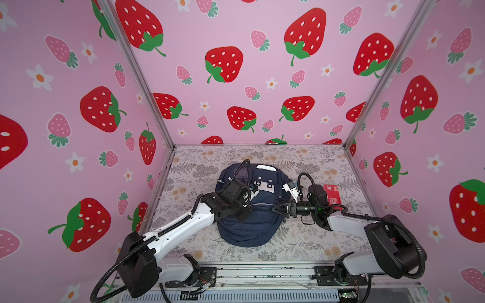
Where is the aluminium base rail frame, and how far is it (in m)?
(287, 283), 0.744 m
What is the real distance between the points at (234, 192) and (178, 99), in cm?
70.1
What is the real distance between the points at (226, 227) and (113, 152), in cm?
55.6
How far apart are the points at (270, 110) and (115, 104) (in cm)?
75.4
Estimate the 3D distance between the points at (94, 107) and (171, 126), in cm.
50.0
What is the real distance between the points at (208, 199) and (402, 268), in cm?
51.6
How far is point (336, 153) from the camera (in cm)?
120.4
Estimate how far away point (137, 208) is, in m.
0.907
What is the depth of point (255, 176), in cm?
98.4
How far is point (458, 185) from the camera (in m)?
0.598
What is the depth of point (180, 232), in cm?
46.8
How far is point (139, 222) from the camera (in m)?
0.932
